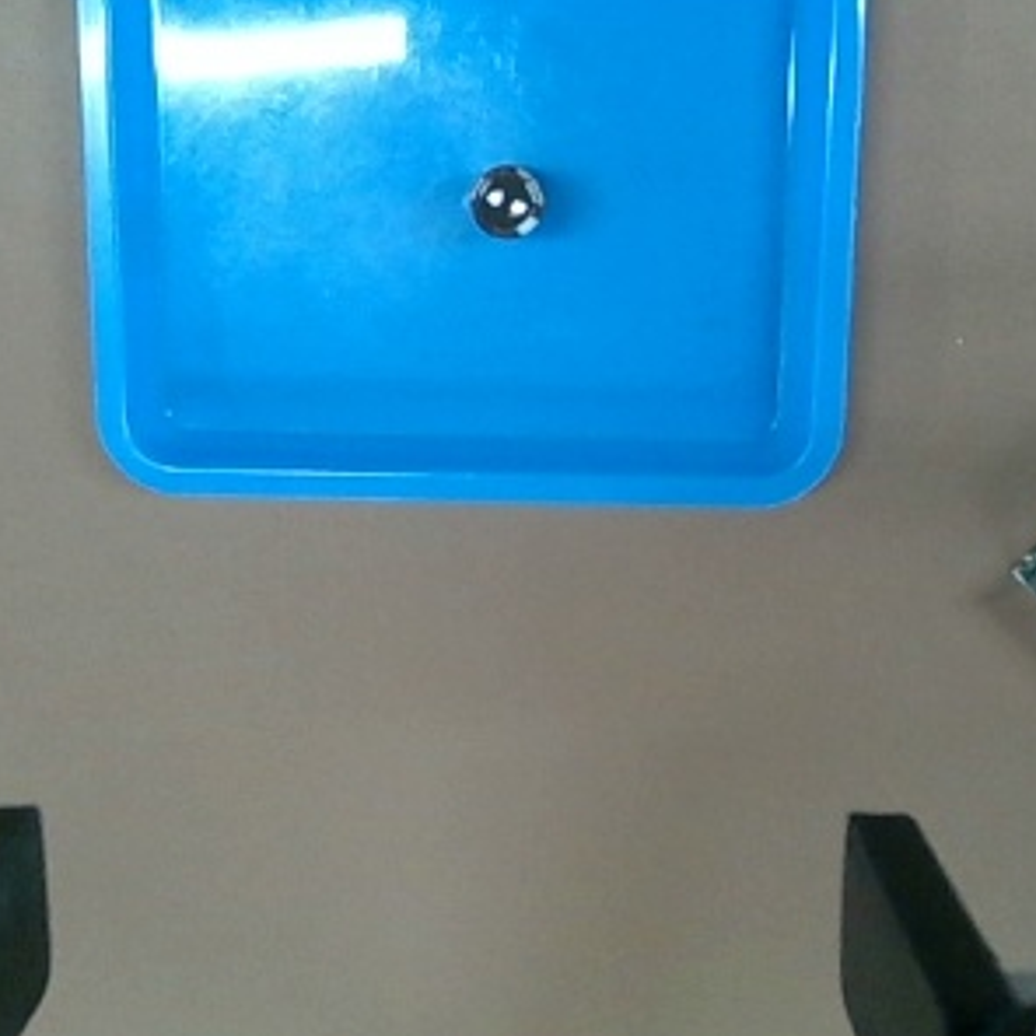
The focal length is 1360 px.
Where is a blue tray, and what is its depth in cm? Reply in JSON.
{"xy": [208, 400], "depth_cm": 63.5}
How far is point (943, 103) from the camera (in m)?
0.603
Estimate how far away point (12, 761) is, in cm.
67.1
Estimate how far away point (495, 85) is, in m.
0.605
